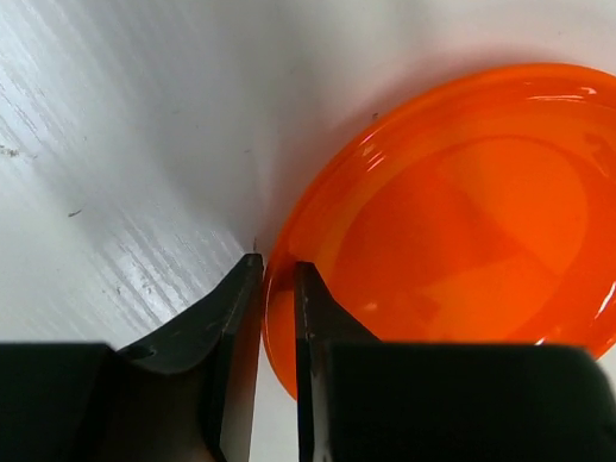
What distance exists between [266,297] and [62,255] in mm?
64

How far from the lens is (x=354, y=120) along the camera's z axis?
136 mm

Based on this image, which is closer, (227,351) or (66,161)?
(227,351)

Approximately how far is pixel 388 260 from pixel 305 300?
6.4 cm

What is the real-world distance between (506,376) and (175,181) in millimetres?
116

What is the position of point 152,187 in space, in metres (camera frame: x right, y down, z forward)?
(-0.045, -0.013, 0.133)

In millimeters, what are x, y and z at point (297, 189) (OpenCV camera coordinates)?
(-3, -13, 144)

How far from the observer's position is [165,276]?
150mm

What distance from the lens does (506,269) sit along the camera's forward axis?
17.5cm

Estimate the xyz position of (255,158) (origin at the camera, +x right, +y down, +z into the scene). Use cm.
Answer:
(-1.5, -2.1, 13.6)

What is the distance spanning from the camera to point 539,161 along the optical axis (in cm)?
15.2

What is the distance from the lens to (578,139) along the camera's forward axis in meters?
0.149

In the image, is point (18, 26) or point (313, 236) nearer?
point (18, 26)

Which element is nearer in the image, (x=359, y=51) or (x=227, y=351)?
(x=227, y=351)

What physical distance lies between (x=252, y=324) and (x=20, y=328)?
8.3cm

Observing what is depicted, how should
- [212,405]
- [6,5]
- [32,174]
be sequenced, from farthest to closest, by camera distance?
[32,174]
[6,5]
[212,405]

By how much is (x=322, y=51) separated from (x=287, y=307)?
83mm

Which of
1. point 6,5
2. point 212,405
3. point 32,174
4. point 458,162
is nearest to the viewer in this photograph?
point 212,405

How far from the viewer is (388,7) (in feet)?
0.399

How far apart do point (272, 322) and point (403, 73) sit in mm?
90

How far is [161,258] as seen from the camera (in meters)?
0.146

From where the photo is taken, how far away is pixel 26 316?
0.147 meters

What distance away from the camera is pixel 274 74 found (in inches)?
4.90
